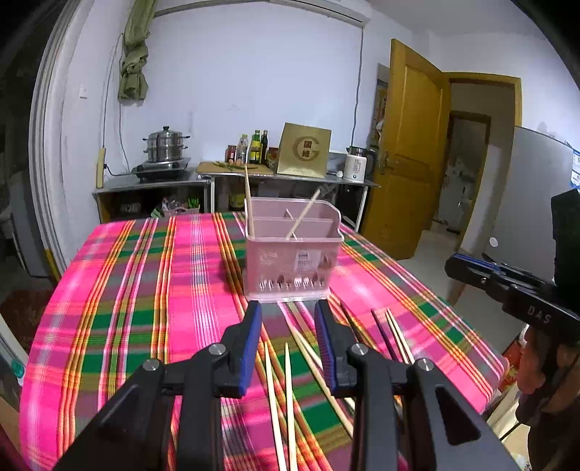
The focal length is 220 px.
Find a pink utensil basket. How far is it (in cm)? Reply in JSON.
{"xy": [294, 269], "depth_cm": 32.9}
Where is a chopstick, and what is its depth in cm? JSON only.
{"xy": [272, 399], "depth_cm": 19.9}
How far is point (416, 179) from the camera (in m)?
1.603
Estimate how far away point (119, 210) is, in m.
1.092
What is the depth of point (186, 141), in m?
1.330
